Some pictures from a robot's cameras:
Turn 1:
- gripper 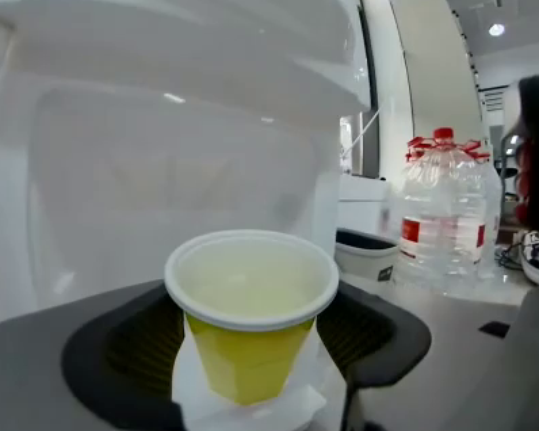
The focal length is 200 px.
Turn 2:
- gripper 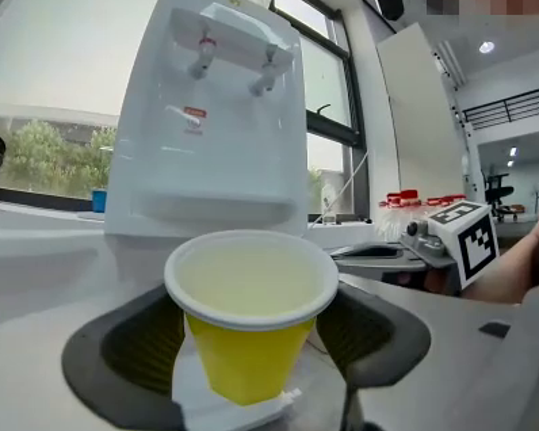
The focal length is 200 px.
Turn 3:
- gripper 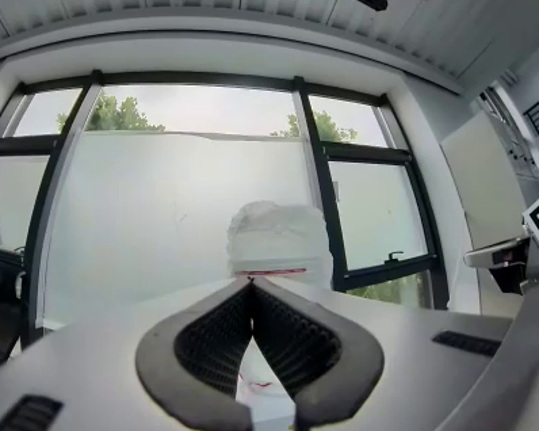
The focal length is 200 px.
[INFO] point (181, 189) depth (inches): 42.5
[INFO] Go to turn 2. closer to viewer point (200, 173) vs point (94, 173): point (200, 173)
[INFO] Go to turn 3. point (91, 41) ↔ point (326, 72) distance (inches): 73.6
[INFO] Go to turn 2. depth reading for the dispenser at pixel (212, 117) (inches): 11.1
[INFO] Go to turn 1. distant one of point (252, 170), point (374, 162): point (374, 162)
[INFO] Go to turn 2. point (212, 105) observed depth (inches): 11.1
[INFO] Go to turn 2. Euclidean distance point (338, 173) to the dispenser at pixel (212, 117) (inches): 54.4
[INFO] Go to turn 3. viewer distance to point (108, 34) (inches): 33.2
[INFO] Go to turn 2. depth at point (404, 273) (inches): 7.9
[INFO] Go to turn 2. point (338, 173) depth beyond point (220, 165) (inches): 47.9
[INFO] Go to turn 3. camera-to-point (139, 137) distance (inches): 42.5
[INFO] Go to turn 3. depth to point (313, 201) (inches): 49.3
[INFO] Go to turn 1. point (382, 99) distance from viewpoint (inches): 49.4
